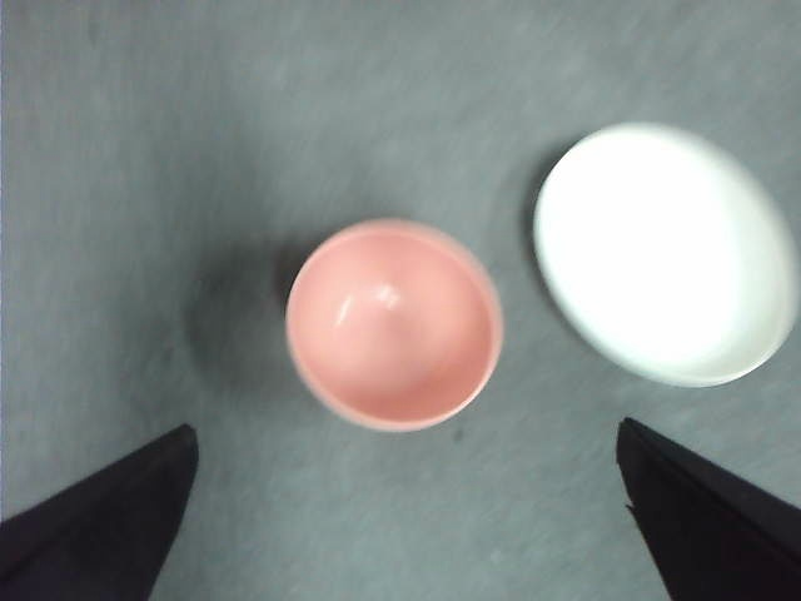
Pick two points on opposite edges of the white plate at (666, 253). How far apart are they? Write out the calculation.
Real size: about 20.1 cm
Edge pixels: (566, 154), (768, 357)
Apparent size = sqrt((768 - 566)^2 + (357 - 154)^2) = 286 px
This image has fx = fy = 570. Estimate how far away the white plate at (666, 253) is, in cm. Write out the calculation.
Distance = focal length * real size / apparent size = 570 * 20.1 / 286 = 40.1 cm
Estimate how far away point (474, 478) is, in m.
0.35
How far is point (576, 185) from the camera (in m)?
0.43
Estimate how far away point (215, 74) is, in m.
0.41
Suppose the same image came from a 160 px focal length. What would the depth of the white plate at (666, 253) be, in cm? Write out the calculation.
Distance = focal length * real size / apparent size = 160 * 20.1 / 286 = 11.2 cm
